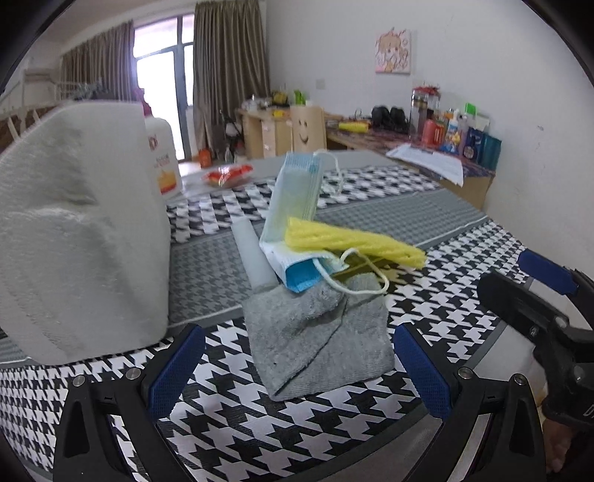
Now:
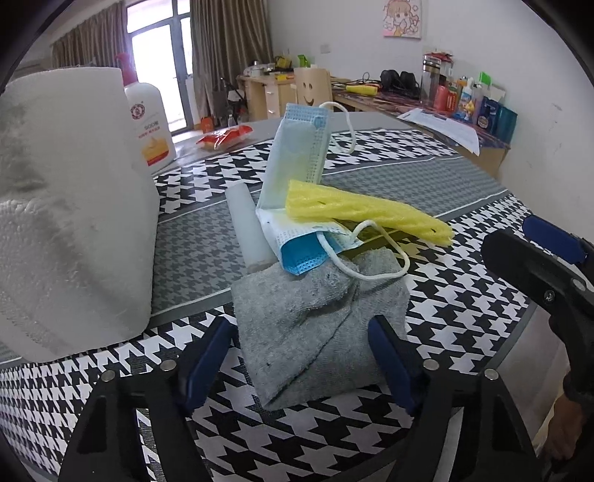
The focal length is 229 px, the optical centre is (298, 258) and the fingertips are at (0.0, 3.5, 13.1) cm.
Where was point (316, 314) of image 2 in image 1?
[313, 324]
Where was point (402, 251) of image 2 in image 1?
[383, 275]
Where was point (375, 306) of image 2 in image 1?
[362, 317]
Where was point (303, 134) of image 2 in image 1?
[300, 178]
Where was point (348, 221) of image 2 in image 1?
[337, 250]
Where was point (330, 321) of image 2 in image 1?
[325, 330]
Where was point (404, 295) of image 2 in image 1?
[384, 310]
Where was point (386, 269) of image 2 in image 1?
[369, 288]
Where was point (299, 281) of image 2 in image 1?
[299, 297]
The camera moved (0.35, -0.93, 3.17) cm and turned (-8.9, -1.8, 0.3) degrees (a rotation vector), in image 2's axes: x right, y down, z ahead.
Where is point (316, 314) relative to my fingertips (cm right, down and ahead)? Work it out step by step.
Match in image 1: (313, 324)
Lens distortion: small
Corrected for the turn = (313, 324) rotated by (8.9, 1.8, -0.3) degrees = (320, 287)
Shift in y = 287 - 314 = -27 px
Pixels from centre = 287 - 258 = 29 px
Depth = (focal length · move down - pixels from centre · move ahead) / shift = (229 · (-0.93) - 29 · 3.17) / (-27) = (-212.97 - 91.93) / (-27) = -304.9 / (-27) = 11.3 cm
Right of the camera = (x - centre x) · depth / focal length = (316 - 298) · 11.3 / 229 = 0.9 cm
Down from the camera = (y - centre y) · depth / focal length = (314 - 258) · 11.3 / 229 = 2.8 cm
From the fingertips = (right, down, depth) - fingertips = (0.9, 2.8, 11.3) - (0.0, 3.5, 13.1) = (0.9, -0.7, -1.8) cm
Between the fingers? maybe
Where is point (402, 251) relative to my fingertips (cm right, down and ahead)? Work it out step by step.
Match in image 1: (383, 275)
Lens distortion: too large to triangulate
Depth by eye ≈ 14.2 cm
Right of the camera ≈ 6.9 cm
Down from the camera ≈ -0.5 cm
From the fingertips = (right, down, depth) - fingertips = (6.9, -0.5, 14.2) - (0.0, 3.5, 13.1) = (6.9, -4.0, 1.1) cm
Between the fingers? no
